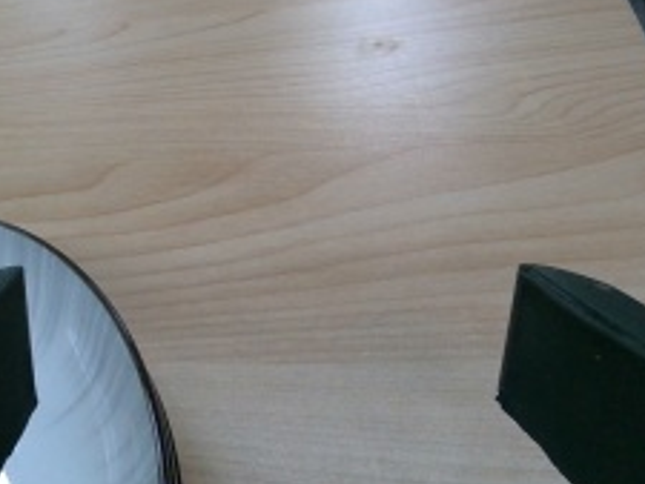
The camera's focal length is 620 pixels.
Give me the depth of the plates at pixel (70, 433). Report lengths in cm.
14.8
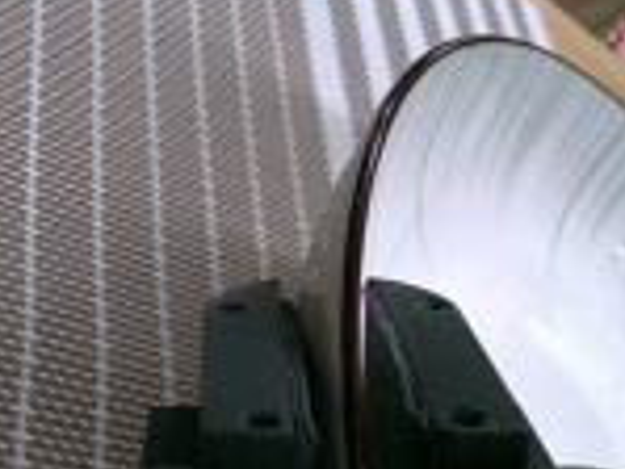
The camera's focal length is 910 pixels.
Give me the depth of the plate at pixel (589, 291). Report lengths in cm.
19.4
